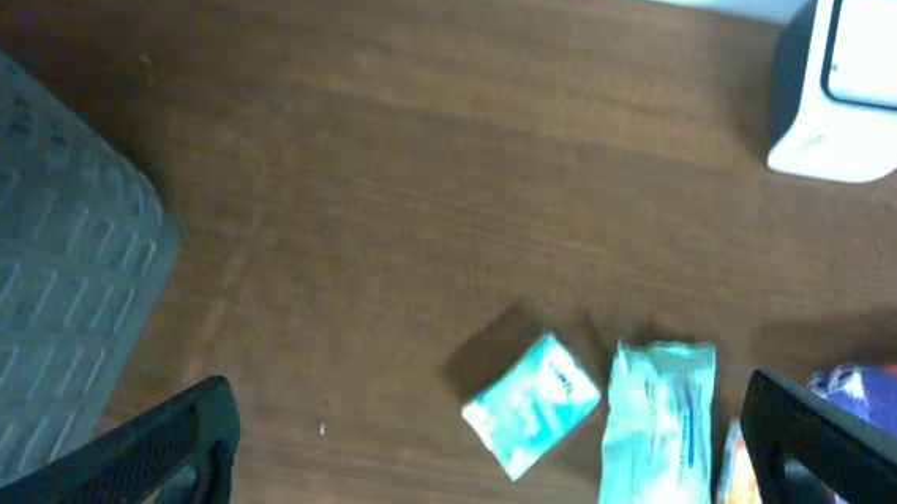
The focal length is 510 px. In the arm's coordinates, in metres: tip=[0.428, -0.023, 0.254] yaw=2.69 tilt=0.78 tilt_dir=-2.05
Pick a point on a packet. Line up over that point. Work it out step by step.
Packet: at (536, 403)
Going straight down, the gripper lands at: (480, 397)
Gap right in the picture ≈ 0.034 m
Gap up in the picture ≈ -0.004 m
Picture right, in the arm's axes = (cos(yaw), sin(yaw)) = (cos(2.69), sin(2.69)) = (-0.900, 0.436)
Picture up, in the arm's axes = (-sin(yaw), cos(yaw)) = (-0.436, -0.900)
Move = gap right * picture right + gap up * picture up = 0.034 * (-0.900, 0.436) + (-0.004) * (-0.436, -0.900) = (-0.029, 0.018) m
Target = tip + move = (0.428, -0.023) + (-0.029, 0.018) = (0.399, -0.005) m
Distance to move = sqrt((-0.029)^2 + 0.018^2) = 0.034 m
Lined up before the move (within 0.02 m)? 0.034 >= 0.02, so no
